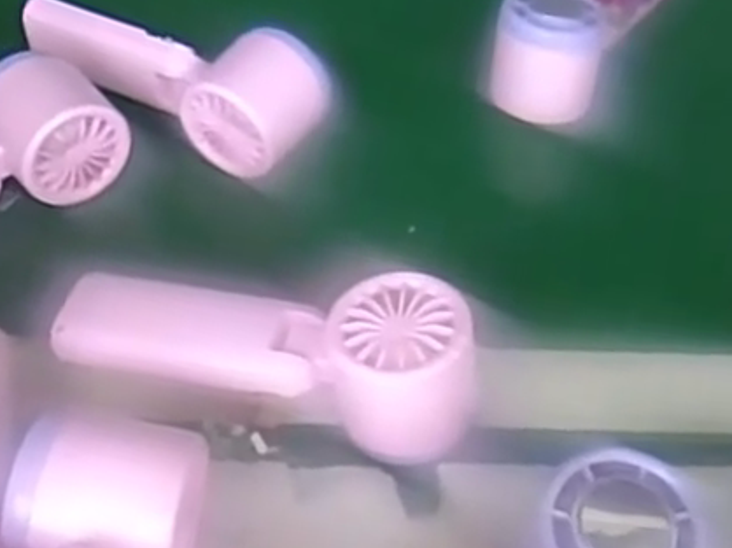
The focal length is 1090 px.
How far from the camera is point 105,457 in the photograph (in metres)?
0.354

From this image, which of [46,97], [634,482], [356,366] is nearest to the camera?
[634,482]

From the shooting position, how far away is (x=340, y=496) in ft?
1.343

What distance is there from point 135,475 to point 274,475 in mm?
72

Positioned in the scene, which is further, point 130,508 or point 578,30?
point 578,30

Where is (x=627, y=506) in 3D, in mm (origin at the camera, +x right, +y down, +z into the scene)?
(82, 73, 341)

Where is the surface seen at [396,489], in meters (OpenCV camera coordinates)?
(0.012, 0.081, 0.411)

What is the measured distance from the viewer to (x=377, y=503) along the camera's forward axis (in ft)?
1.336

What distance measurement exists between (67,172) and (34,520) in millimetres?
213

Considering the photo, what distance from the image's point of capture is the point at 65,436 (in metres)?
0.357

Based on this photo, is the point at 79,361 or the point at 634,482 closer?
the point at 634,482

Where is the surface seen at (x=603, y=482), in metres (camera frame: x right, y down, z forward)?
(0.076, 0.067, 0.347)

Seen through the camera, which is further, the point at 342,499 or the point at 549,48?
the point at 549,48

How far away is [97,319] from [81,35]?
184mm

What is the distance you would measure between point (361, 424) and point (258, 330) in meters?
0.065

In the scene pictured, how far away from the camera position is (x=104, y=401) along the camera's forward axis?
42.7 cm

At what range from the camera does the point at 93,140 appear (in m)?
0.517

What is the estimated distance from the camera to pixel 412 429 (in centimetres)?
40.3

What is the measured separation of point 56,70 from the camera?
0.516m

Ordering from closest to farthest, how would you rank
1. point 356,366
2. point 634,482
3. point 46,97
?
point 634,482 < point 356,366 < point 46,97

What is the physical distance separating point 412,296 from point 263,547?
10.6cm

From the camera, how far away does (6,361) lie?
421 millimetres
